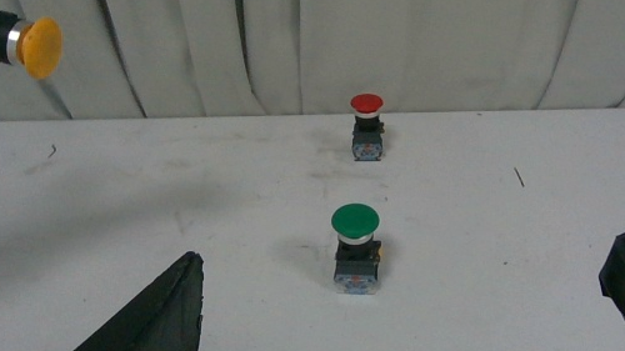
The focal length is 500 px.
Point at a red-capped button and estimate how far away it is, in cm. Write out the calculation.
Pixel: (364, 104)
Endpoints: (351, 103), (383, 103)
Span in pixels = 383 - 351 = 32 px
True span ≈ 3.6 cm
Depth = focal length × true span / span in pixels = 500 × 3.6 / 32 = 56.2 cm
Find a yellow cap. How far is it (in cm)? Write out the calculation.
Pixel: (39, 49)
Endpoints: (25, 68), (59, 26)
Span in pixels = √((59 - 25)² + (68 - 26)²) = 54 px
True span ≈ 3.5 cm
Depth = focal length × true span / span in pixels = 500 × 3.5 / 54 = 32.4 cm
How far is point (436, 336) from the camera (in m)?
0.389
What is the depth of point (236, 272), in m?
0.455
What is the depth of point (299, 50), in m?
0.644
